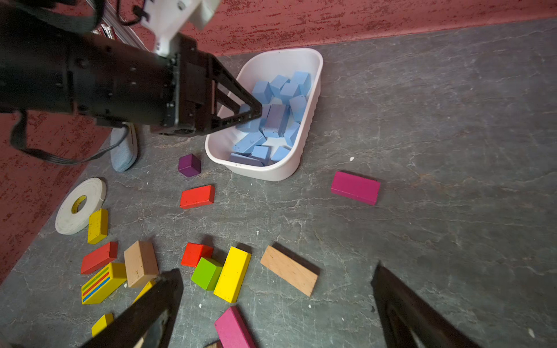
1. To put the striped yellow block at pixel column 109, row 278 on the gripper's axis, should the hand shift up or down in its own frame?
down
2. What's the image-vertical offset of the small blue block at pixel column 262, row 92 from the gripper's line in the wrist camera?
4.3cm up
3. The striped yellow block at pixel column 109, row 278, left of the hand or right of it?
left
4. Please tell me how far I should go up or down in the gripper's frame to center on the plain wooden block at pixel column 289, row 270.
13.0cm down
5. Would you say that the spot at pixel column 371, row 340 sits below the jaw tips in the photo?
yes
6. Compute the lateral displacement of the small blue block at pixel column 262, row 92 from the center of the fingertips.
2.9cm to the left
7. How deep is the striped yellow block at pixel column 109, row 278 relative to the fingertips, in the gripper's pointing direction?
14.0cm
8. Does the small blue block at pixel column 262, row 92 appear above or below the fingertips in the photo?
above
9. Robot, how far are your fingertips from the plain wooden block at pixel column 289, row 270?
17.0cm
